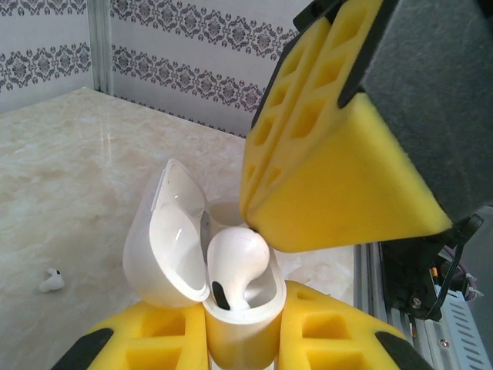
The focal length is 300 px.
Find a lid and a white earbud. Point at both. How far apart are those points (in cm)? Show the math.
Lid: pixel (163, 260), depth ≈ 6.2 cm
White earbud: pixel (239, 253), depth ≈ 7.1 cm
Offset in the image plane ≈ 1.5 cm
Depth offset = 7.1 - 6.2 = 0.9 cm
Straight-line distance = √(offset in the image plane² + depth offset²) = √(1.5² + 0.9²) = 1.7 cm
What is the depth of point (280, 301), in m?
0.070
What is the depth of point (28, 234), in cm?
37.2
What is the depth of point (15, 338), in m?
0.276
